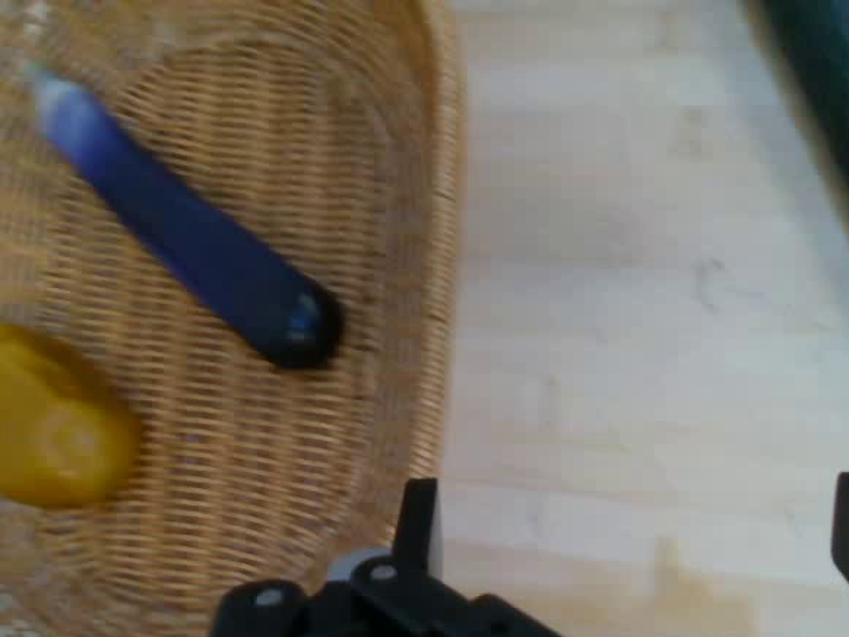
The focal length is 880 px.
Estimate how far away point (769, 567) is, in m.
0.347
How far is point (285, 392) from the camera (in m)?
0.388
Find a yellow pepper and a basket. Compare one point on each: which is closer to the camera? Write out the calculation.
Yellow pepper: at (69, 434), depth ≈ 35.4 cm
Basket: at (307, 116), depth ≈ 41.8 cm
Comparison: 35.4 < 41.8
Answer: yellow pepper
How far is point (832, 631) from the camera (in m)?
0.337
